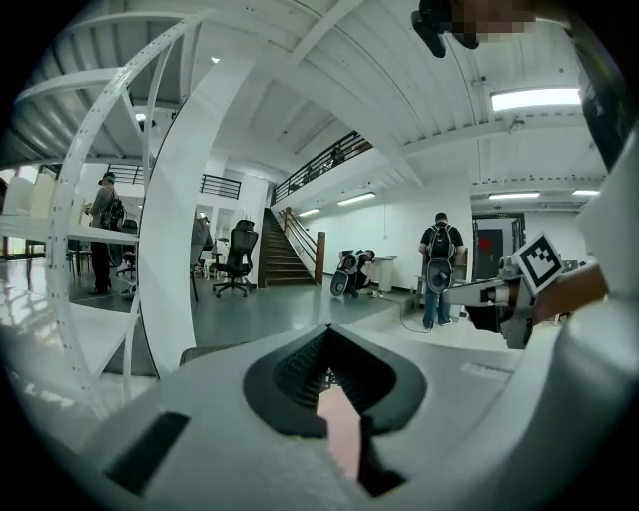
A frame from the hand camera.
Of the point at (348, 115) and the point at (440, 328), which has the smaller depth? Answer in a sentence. That would be the point at (348, 115).
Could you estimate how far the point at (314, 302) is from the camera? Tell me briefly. Roughly 2.22m from the viewpoint.
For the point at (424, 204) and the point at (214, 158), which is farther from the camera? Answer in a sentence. The point at (214, 158) lies farther out.
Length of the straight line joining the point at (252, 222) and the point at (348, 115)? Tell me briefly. ~1.98m
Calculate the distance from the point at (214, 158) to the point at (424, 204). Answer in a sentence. I'd say 8.06m.
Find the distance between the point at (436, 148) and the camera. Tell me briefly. Maybe 1.63m.
